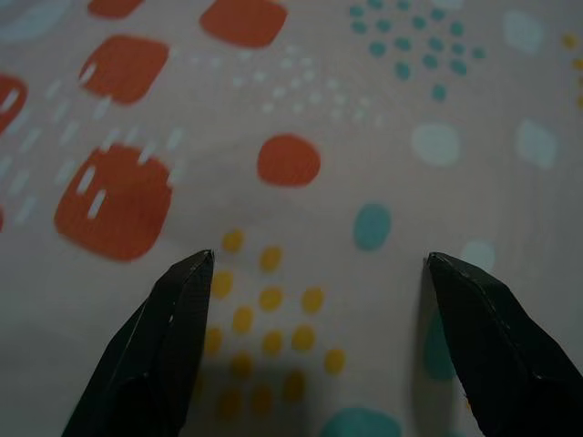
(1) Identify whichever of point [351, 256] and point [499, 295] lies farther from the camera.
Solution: I'd go with point [351, 256].
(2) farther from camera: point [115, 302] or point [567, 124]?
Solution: It would be point [567, 124].
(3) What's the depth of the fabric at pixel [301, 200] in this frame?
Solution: Its depth is about 118 millimetres.
